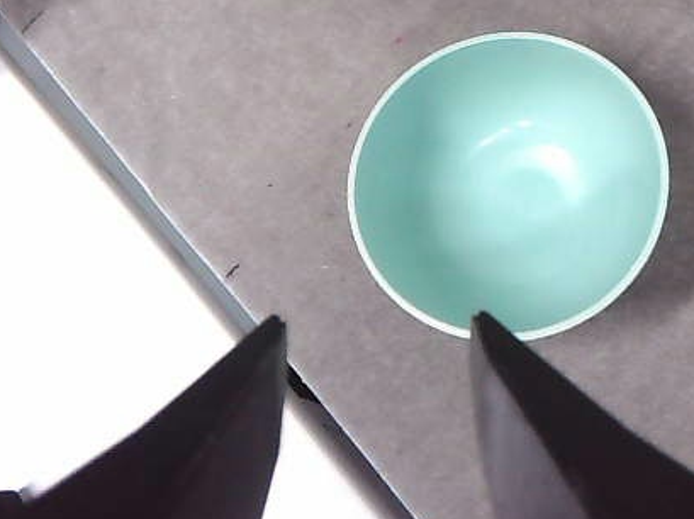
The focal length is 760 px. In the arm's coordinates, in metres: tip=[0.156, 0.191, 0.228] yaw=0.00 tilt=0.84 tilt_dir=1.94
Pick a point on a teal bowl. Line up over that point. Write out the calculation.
Teal bowl: at (506, 189)
Where the gripper would land: (570, 425)
Offset right in the picture ≈ -0.017 m
Offset up in the picture ≈ 0.098 m
Picture right, in the arm's axes = (cos(yaw), sin(yaw)) = (cos(0.00), sin(0.00)) = (1.000, 0.000)
Picture up, in the arm's axes = (-sin(yaw), cos(yaw)) = (0.000, 1.000)
Move = offset right * picture right + offset up * picture up = -0.017 * (1.000, 0.000) + 0.098 * (0.000, 1.000) = (-0.017, 0.098) m
Goal = tip + move = (0.156, 0.191) + (-0.017, 0.098) = (0.139, 0.289) m
Length of the move = sqrt((-0.017)^2 + 0.098^2) = 0.099 m
Lined up already (within 0.02 m)? 0.099 >= 0.02, so no
